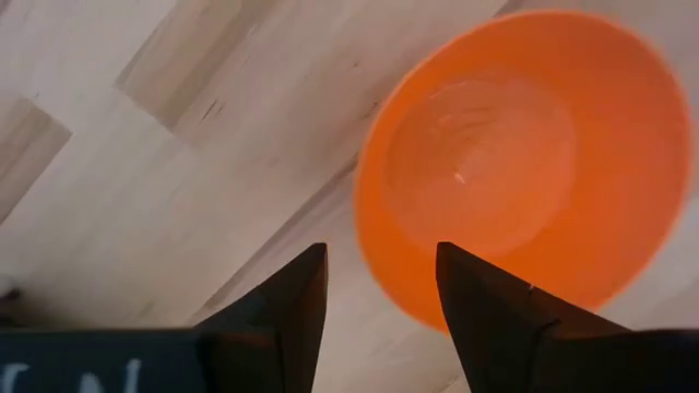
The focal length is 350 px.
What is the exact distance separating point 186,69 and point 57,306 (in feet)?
0.41

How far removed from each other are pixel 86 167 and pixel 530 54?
0.588 feet

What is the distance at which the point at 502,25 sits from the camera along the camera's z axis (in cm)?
11.4

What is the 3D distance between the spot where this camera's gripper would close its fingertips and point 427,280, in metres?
0.05

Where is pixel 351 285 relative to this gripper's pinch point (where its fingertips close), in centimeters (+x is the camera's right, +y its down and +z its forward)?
(-1.1, 2.3, 6.5)

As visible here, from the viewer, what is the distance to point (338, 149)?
0.499 feet

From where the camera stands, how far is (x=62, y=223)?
14.8 cm

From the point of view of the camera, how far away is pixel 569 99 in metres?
0.15

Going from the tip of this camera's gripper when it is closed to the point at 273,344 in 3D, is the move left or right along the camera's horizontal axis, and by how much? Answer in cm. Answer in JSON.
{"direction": "left", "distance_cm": 2.3}

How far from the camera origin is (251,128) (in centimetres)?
14.5

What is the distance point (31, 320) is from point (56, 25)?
130 millimetres

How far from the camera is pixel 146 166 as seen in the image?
0.474 ft

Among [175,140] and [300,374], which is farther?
[175,140]

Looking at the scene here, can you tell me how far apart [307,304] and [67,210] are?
0.13 meters

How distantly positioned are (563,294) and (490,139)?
7.3 cm

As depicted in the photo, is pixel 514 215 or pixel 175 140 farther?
pixel 514 215

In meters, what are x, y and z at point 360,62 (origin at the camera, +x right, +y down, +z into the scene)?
(0.004, -0.057, 0.145)

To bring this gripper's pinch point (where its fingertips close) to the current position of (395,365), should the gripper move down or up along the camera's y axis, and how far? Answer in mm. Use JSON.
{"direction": "down", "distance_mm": 71}

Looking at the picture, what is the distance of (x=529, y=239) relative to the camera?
6.70 inches

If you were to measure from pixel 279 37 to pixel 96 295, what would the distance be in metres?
0.14

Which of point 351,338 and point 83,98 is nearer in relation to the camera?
point 83,98

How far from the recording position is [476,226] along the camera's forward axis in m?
0.17

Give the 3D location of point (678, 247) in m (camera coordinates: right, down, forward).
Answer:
(0.173, 0.025, 0.185)

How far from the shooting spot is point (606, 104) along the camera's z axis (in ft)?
0.44

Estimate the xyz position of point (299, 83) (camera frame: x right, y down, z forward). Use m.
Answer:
(-0.021, -0.047, 0.143)

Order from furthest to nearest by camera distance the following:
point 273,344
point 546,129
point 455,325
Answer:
point 546,129
point 455,325
point 273,344

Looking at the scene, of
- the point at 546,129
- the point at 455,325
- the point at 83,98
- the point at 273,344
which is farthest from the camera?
the point at 546,129
